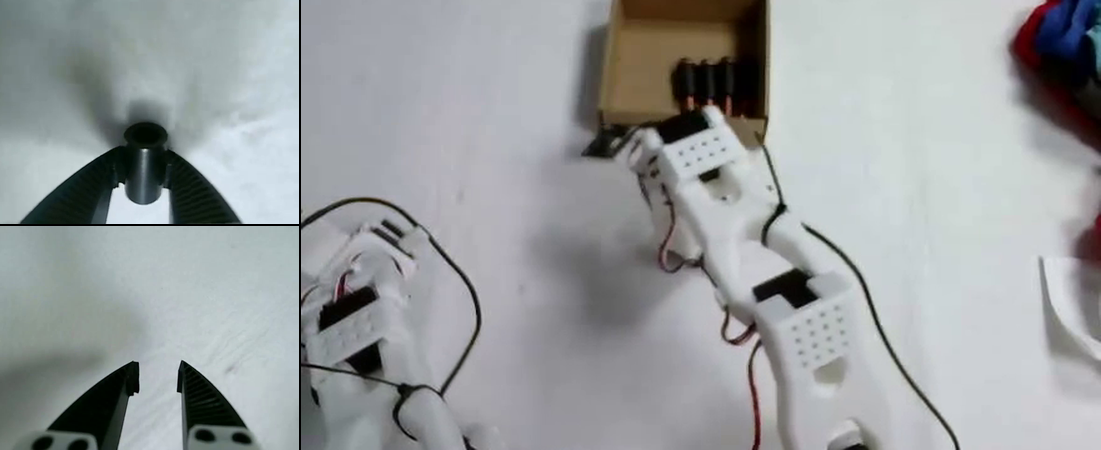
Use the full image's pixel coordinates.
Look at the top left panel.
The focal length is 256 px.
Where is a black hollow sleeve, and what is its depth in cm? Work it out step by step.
Location: (143, 179)
Edge pixels: (145, 122), (147, 204)
Span in pixels = sqrt((147 - 145)^2 + (204 - 122)^2) = 82 px
Physical span: about 4.1 cm
Distance = focal length * physical span / span in pixels = 256 * 4.1 / 82 = 12.8 cm
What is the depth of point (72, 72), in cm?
11.5
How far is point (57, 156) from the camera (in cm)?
14.4
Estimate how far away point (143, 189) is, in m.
0.12
